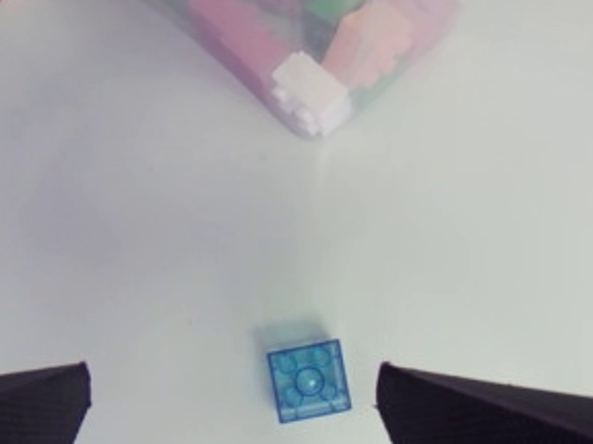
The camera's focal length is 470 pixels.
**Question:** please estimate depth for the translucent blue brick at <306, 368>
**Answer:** 0.193m

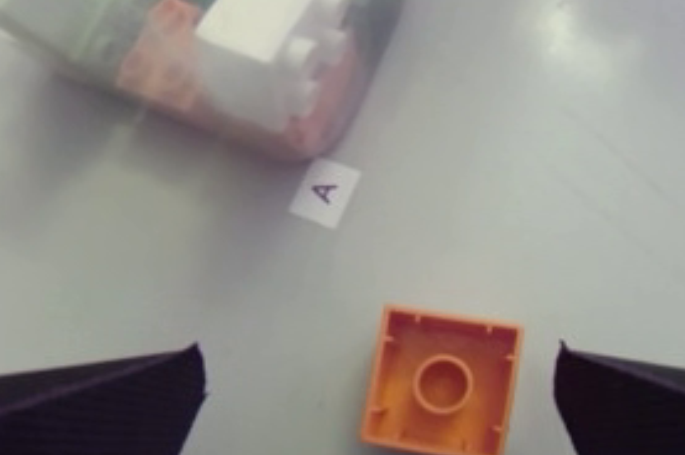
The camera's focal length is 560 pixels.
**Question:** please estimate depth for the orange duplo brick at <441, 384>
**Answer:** 0.122m

